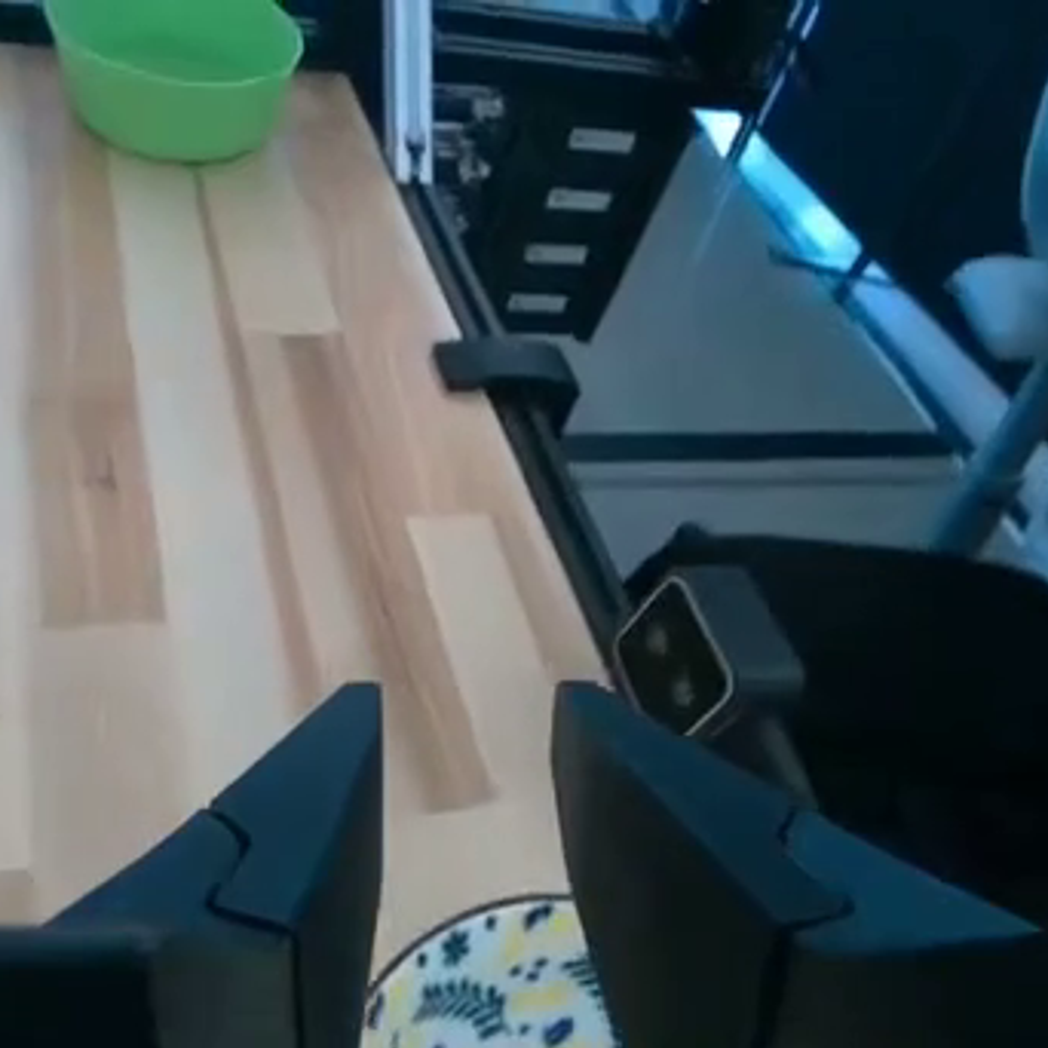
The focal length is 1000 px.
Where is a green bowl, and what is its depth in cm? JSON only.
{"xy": [209, 87], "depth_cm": 44.1}
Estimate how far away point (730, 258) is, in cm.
222.4
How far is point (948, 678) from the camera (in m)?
0.673
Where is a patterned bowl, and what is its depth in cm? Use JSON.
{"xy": [488, 1031], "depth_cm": 22.9}
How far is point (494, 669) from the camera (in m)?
0.325
